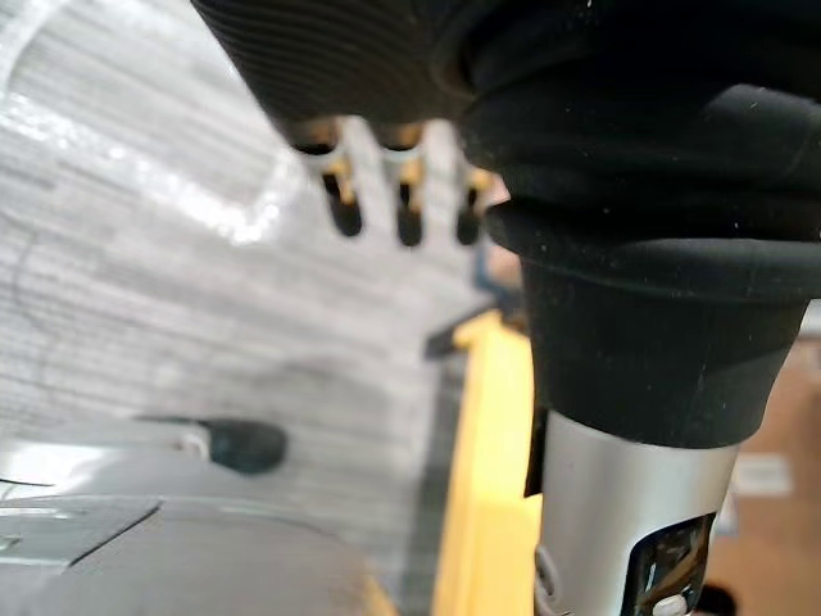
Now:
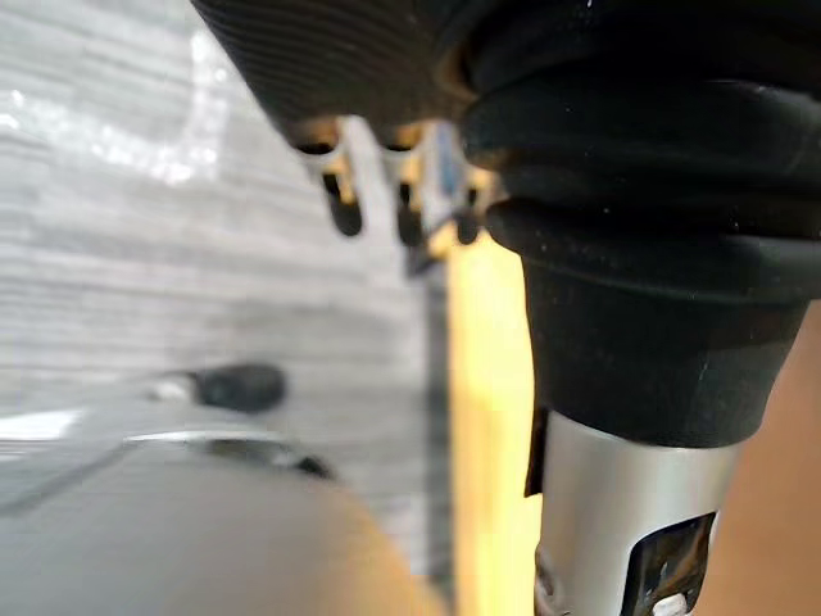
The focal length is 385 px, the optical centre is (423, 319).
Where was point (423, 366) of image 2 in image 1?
[426, 453]
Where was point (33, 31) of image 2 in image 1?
[149, 94]
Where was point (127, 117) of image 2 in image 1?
[211, 180]
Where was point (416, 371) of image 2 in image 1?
[418, 457]
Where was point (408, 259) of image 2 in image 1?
[428, 343]
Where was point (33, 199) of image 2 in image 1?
[109, 237]
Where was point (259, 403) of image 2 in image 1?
[260, 465]
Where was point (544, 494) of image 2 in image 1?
on the gripper
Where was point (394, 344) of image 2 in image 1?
[401, 425]
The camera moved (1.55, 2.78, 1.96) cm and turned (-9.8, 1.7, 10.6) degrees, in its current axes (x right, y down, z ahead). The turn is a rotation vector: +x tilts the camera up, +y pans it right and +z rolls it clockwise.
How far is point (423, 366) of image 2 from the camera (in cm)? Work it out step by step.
In image 1: (426, 453)
Lens distortion: small
Without the rotation = (426, 453) rotated by (9.8, -1.7, -10.6) degrees = (432, 381)
Disparity in y = 381 - 366 = 15 px
Pixels from centre = 381 - 319 = 62 px
Depth = (focal length * move down - pixels from centre * move ahead) / disparity = (385 * 2.78 - 62 * 1.96) / 15 = (1070.3 - 121.52) / 15 = 948.78 / 15 = 63.3 cm
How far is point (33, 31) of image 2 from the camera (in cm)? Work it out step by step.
In image 1: (149, 94)
Lens distortion: too large to triangulate
Estimated depth ≈ 46.4 cm
